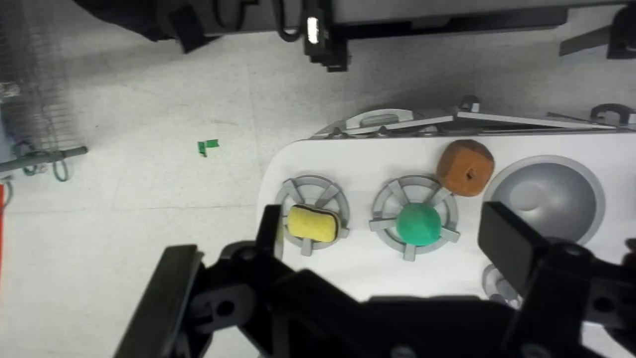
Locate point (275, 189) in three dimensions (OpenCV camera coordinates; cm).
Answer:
(-8.1, 1.5, 65.8)

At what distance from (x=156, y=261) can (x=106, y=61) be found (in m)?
0.730

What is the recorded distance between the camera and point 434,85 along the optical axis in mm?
1049

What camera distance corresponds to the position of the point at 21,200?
146.9 centimetres

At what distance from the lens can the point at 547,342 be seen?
0.071 meters

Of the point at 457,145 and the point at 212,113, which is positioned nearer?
the point at 457,145

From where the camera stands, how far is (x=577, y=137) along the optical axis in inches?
20.87

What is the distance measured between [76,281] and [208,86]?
1.012 meters

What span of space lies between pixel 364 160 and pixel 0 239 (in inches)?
67.81

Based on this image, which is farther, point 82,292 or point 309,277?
point 82,292

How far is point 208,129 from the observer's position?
1.205 meters

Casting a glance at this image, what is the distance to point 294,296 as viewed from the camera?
8.8cm

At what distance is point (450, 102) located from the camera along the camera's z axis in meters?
1.059

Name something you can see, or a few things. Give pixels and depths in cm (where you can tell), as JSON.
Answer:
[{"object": "faucet", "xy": [499, 283]}, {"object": "sink", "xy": [556, 199], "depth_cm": 55.8}]

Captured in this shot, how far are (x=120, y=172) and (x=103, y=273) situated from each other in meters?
0.436

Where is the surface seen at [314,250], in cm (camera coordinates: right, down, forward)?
(-1.0, 12.8, 66.6)

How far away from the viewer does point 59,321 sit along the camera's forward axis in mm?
1560
